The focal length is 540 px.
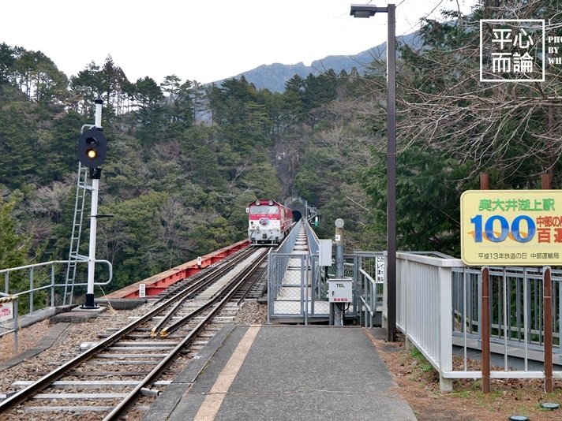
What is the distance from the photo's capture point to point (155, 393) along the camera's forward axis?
636 cm

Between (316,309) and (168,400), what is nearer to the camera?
(168,400)

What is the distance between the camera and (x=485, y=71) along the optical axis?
8.46 meters

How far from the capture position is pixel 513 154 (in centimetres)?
1107

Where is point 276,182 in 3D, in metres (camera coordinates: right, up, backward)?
(-0.60, 3.94, -76.27)

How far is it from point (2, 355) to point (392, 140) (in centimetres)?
708

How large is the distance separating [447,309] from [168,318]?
26.7 ft

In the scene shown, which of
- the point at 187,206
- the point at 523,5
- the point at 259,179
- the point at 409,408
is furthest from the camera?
the point at 259,179

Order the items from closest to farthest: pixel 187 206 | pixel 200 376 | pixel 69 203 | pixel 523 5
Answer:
pixel 200 376 → pixel 523 5 → pixel 69 203 → pixel 187 206

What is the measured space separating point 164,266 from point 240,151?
84.0 ft

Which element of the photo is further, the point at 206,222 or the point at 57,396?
the point at 206,222

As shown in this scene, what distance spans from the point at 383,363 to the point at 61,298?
43192 mm

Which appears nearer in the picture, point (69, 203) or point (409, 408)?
point (409, 408)

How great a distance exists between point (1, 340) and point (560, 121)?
1059 cm

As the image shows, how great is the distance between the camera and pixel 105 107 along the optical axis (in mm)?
64593

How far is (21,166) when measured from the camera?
5282cm

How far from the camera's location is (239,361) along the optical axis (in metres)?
7.05

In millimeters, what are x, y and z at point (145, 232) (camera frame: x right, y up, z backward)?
(-12351, -1982, -49736)

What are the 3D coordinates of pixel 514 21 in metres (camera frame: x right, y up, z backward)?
(3.47, 2.81, -8.02)

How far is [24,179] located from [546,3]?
173ft

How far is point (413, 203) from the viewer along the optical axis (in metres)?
12.8

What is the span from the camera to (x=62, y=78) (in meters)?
66.2

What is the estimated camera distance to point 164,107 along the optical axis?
7201 cm
